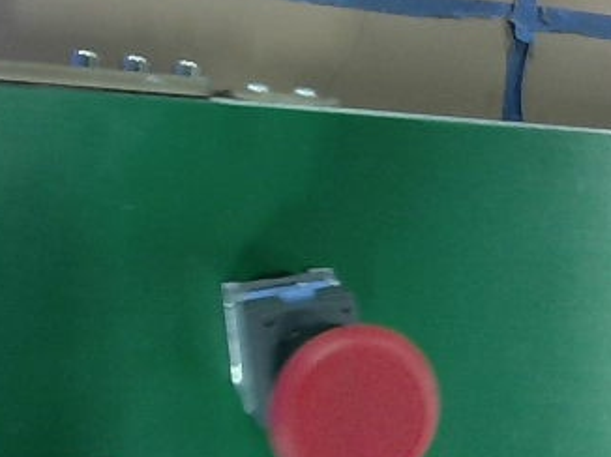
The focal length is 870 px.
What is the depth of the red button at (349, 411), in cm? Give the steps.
Physical span: about 4.2 cm
Edges: (270, 411), (439, 411)
Span in the image = 439 - 270 = 169 px
Distance from the camera = focal length * physical span / span in the image = 870 * 4.2 / 169 = 21.6 cm
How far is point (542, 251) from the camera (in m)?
0.281
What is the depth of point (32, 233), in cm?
23.5
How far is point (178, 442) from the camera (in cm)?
24.9
